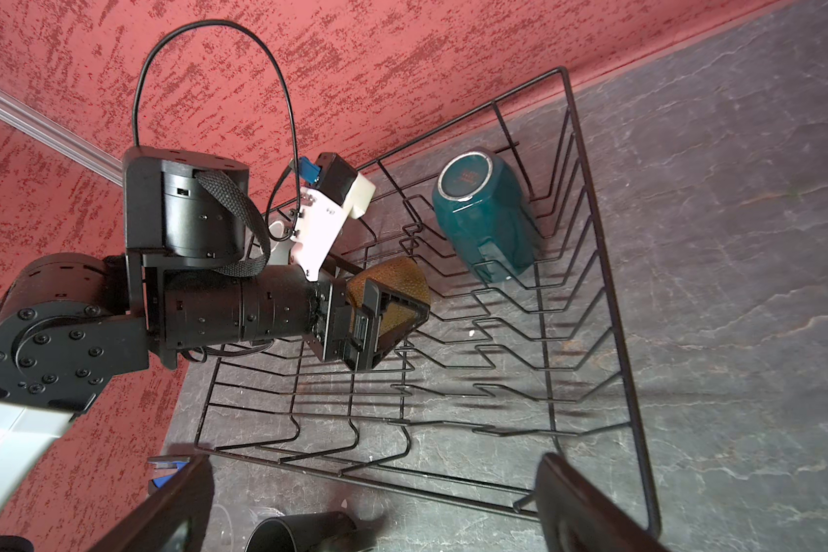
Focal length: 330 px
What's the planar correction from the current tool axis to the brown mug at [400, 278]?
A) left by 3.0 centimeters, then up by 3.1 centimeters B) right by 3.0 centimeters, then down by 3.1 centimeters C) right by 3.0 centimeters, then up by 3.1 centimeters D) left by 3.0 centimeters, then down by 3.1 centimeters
B)
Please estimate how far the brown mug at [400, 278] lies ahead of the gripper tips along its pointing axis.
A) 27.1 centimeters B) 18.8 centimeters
B)
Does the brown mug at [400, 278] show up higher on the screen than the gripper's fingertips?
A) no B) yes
B)
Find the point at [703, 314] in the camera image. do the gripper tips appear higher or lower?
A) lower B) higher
A)
